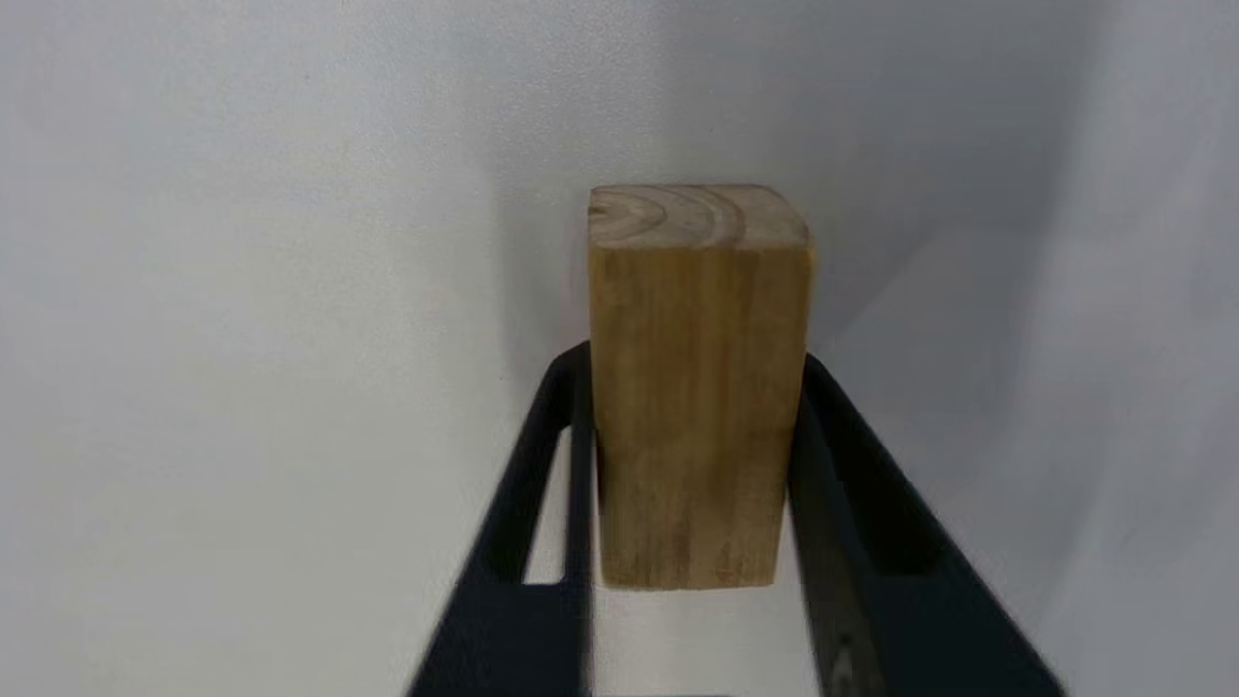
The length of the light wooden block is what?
The physical length of the light wooden block comes to roughly 6.3 centimetres.
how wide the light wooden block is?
The light wooden block is roughly 2.8 centimetres across.
